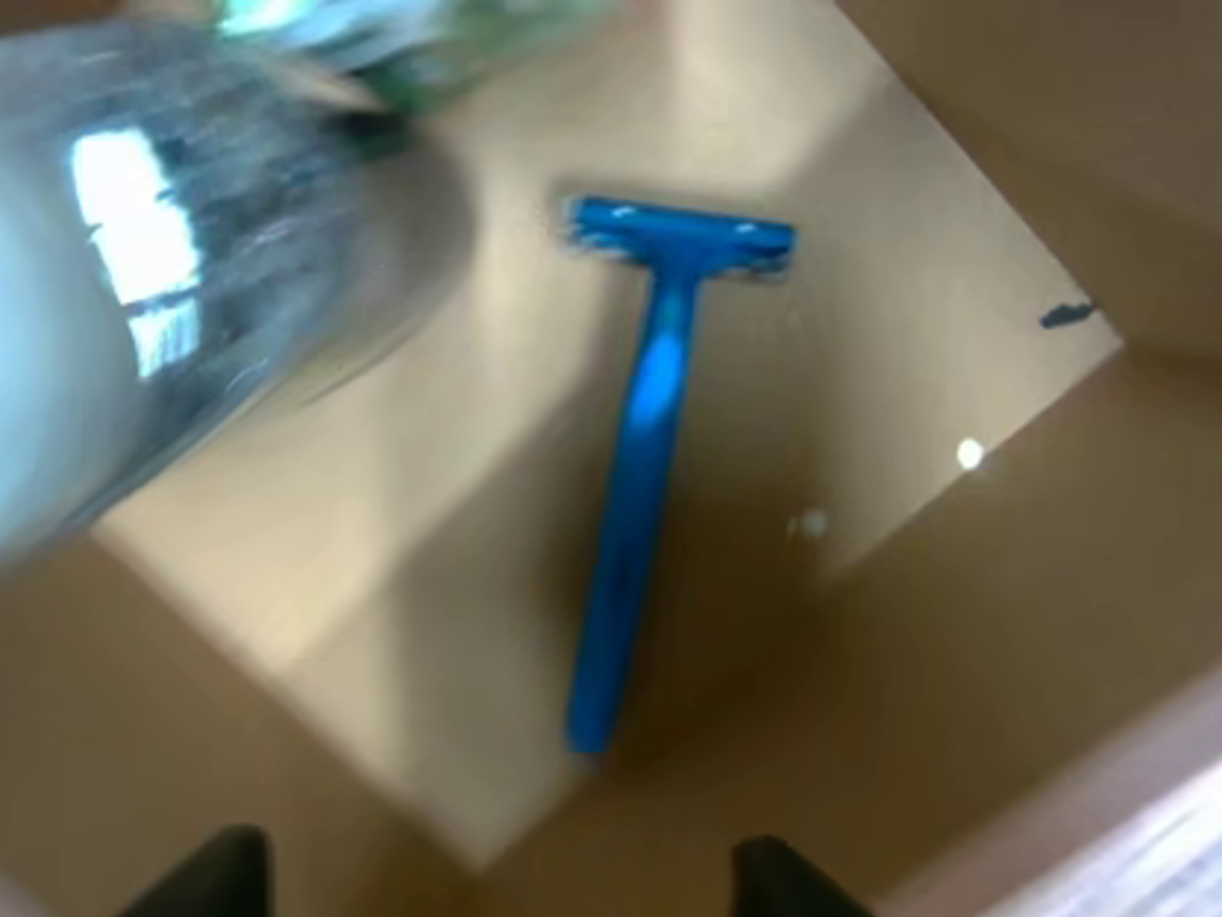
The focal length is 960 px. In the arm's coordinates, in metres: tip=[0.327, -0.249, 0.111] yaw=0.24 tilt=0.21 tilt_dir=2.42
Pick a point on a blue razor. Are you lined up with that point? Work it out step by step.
Blue razor: at (635, 468)
Going straight down, the gripper lands at: (571, 542)
Error right in the picture ≈ 0.013 m
Error up in the picture ≈ 0.018 m
Picture right, in the arm's axes = (cos(yaw), sin(yaw)) = (cos(0.24), sin(0.24)) = (0.971, 0.238)
Picture up, in the arm's axes = (-sin(yaw), cos(yaw)) = (-0.238, 0.971)
Move = error right × picture right + error up × picture up = 0.013 × (0.971, 0.238) + 0.018 × (-0.238, 0.971) = (0.008, 0.021) m
New position = tip + move = (0.327, -0.249) + (0.008, 0.021) = (0.335, -0.228) m
Length of the move = √(0.008² + 0.021²) = 0.022 m
Lined up (within 0.02 m)? 0.022 ≥ 0.02, so no
